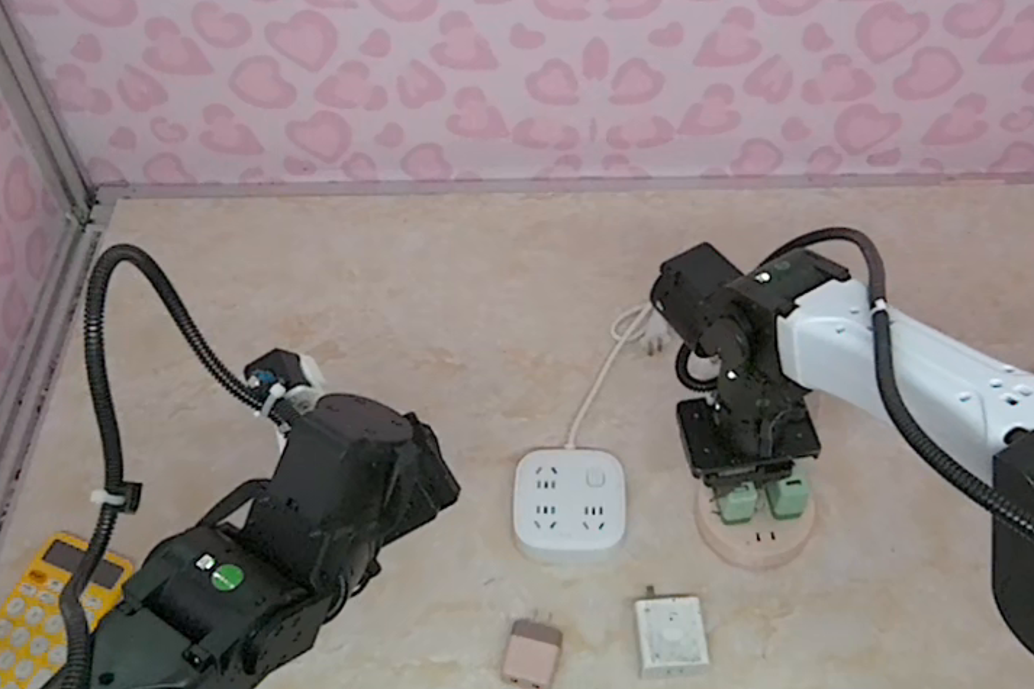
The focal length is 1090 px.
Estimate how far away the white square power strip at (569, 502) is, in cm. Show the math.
Endpoints: (511, 502), (627, 502)
True span ≈ 10.2 cm
Span in the image = 627 − 511 = 116 px
Depth = focal length × true span / span in the image = 1090 × 10.2 / 116 = 95.8 cm
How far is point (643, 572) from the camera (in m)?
0.936
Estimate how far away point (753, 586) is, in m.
0.931
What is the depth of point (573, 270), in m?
1.165
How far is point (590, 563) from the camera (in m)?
0.941
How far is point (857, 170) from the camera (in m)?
1.263
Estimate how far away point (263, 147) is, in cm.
122.5
